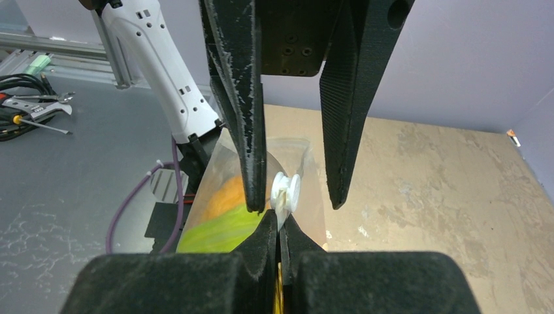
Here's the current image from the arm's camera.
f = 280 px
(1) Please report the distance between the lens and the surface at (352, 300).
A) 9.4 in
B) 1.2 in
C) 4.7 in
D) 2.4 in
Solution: B
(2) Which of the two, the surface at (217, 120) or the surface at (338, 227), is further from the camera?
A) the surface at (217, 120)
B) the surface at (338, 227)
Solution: B
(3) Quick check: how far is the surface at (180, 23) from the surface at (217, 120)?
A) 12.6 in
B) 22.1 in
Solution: A
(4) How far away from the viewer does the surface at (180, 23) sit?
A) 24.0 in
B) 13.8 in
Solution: A
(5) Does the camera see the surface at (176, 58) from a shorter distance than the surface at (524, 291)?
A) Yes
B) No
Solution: A
